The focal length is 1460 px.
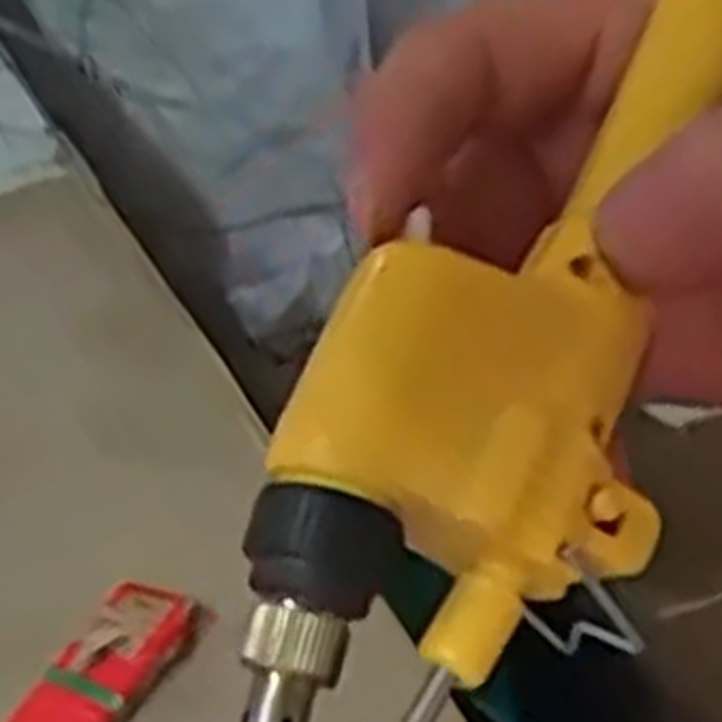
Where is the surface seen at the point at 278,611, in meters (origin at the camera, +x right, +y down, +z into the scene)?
(-0.010, 0.030, 0.177)

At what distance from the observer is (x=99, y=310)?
17.81 inches

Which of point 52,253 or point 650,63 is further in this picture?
point 52,253

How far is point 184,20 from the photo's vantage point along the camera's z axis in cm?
76.6

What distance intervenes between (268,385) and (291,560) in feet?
2.23

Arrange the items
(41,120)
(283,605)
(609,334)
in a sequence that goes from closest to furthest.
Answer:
(283,605)
(609,334)
(41,120)

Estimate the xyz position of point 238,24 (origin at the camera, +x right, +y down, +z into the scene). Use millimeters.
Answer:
(-60, -169, 777)

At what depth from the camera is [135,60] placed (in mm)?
776

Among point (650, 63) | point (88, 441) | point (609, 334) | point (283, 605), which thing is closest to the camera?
point (283, 605)

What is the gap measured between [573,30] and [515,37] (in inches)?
0.45

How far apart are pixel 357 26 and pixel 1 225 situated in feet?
1.50

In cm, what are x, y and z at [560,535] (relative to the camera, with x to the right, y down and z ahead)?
(2.6, 2.2, 18.6)

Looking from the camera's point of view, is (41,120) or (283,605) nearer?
(283,605)

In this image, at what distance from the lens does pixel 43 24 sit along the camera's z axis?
0.79 m

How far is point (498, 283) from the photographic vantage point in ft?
0.64

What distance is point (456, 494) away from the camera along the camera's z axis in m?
0.18

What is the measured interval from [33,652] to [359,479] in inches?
8.30

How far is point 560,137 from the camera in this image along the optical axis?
0.761 feet

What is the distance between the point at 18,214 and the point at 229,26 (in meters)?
0.32

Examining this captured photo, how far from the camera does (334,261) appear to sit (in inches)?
34.71

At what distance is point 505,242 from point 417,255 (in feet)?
0.14

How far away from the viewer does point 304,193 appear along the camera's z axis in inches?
33.23

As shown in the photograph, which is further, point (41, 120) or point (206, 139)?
point (206, 139)
